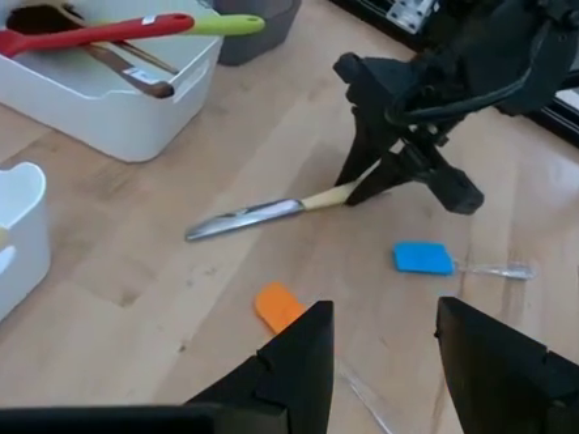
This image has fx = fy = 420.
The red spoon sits 332 mm from the camera.
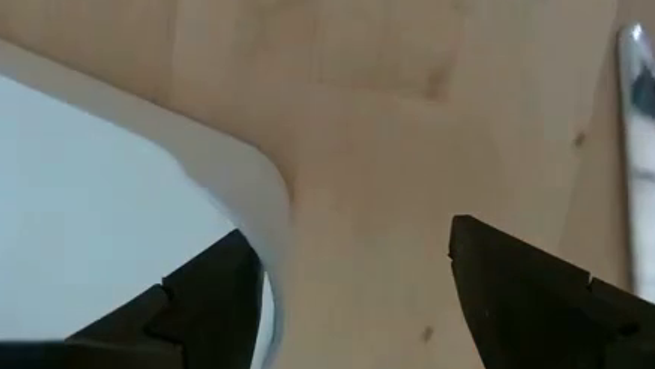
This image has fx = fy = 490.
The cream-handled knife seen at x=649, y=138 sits 153 mm from the camera.
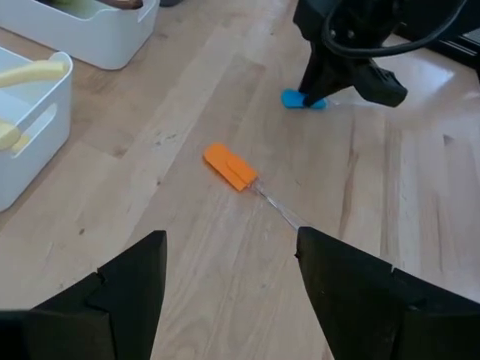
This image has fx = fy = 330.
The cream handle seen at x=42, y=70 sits 250 mm from the camera.
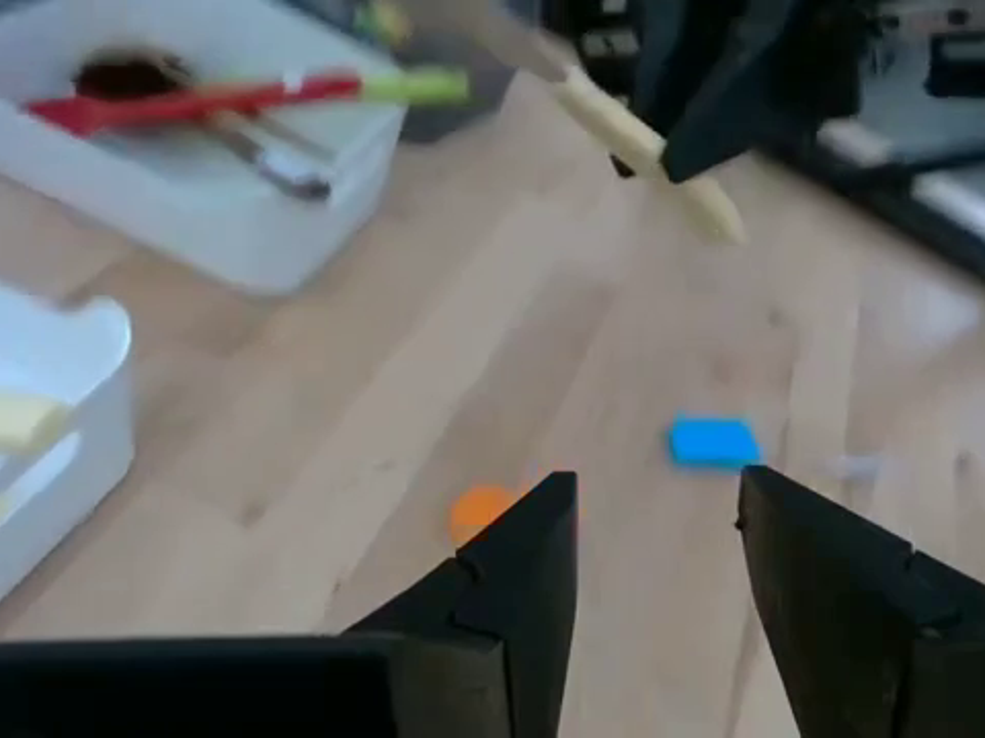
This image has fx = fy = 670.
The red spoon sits 341 mm from the camera.
